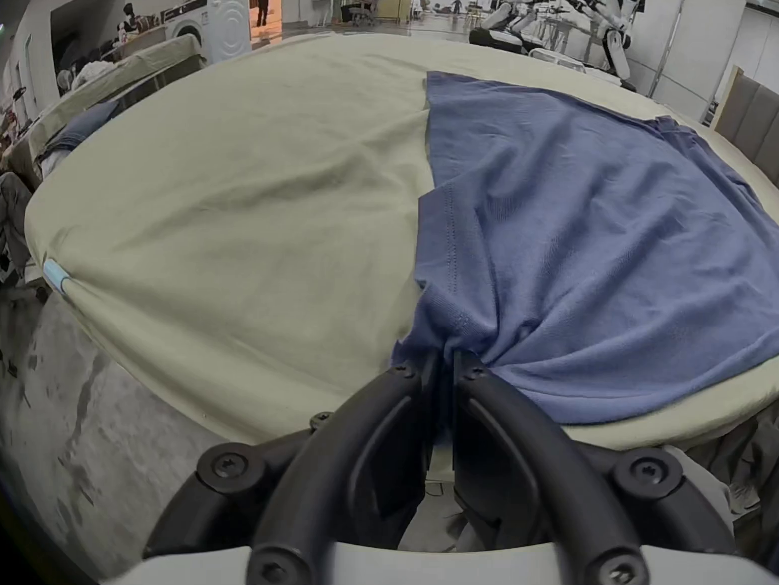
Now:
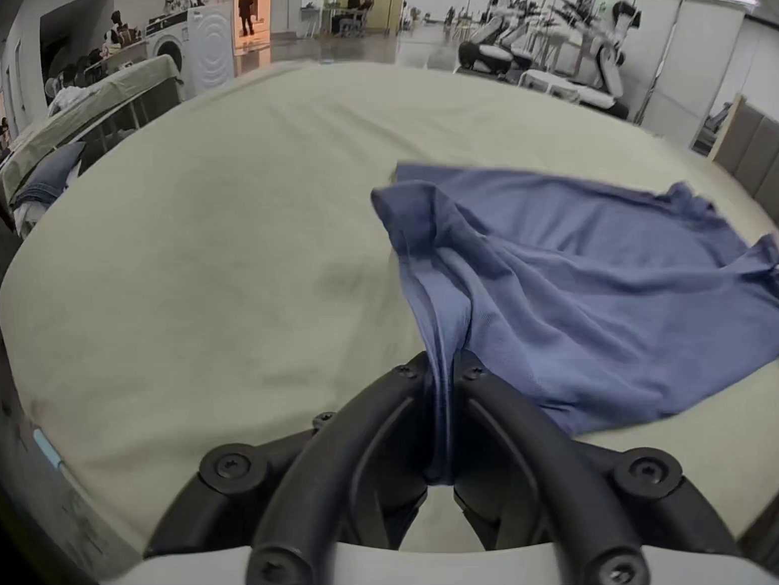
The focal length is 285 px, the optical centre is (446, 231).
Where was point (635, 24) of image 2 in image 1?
[640, 9]
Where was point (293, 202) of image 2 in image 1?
[345, 92]
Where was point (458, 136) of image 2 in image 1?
[472, 72]
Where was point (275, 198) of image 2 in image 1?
[329, 91]
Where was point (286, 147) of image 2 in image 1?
[332, 71]
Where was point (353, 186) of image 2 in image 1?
[392, 86]
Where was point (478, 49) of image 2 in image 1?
[488, 34]
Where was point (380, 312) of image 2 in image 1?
[419, 133]
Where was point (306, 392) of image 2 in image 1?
[360, 165]
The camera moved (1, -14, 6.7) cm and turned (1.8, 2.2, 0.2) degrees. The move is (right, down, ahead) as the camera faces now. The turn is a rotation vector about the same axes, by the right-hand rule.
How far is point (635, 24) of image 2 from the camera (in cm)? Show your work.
In image 1: (640, 9)
Lens distortion: too large to triangulate
Depth ~ 168.2 cm
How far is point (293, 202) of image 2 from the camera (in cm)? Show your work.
In image 1: (345, 92)
Lens distortion: too large to triangulate
Depth ~ 26.1 cm
